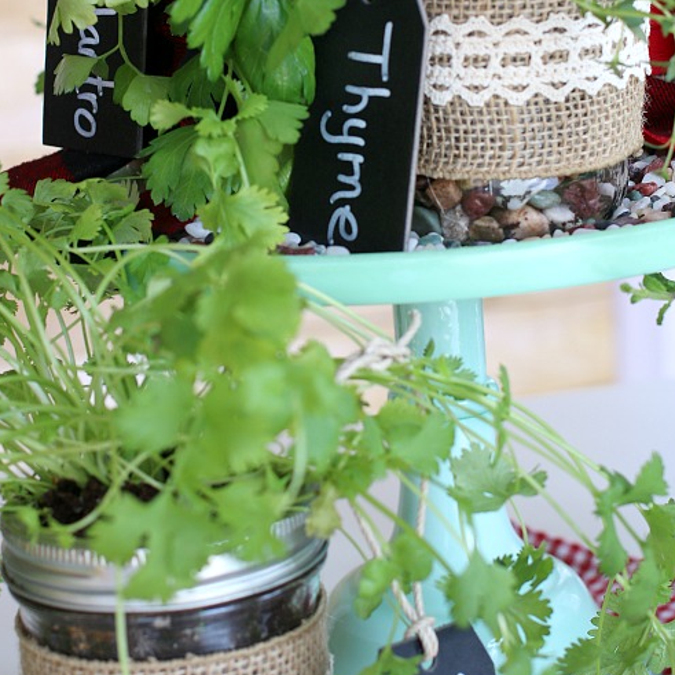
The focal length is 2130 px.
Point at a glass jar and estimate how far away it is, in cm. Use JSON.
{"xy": [512, 51], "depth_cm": 64.8}
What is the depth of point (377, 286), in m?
0.616
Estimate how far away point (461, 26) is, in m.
0.649
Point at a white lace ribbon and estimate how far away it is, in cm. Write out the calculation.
Location: (529, 59)
Endpoints: (428, 62), (645, 54)
Size in pixels = √((645 - 428)² + (62 - 54)²) = 217 px
True size ≈ 6.6 cm
Depth = focal length · true size / size in pixels = 2130 · 6.6 / 217 = 64.8 cm
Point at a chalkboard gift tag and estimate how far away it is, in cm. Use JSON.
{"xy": [363, 118], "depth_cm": 64.6}
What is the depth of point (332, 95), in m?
0.656
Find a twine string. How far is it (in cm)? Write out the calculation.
Location: (382, 362)
Endpoints: (380, 340), (426, 661)
Size in pixels = √((426 - 380)² + (661 - 340)²) = 324 px
True size ≈ 9.1 cm
Depth = focal length · true size / size in pixels = 2130 · 9.1 / 324 = 59.8 cm
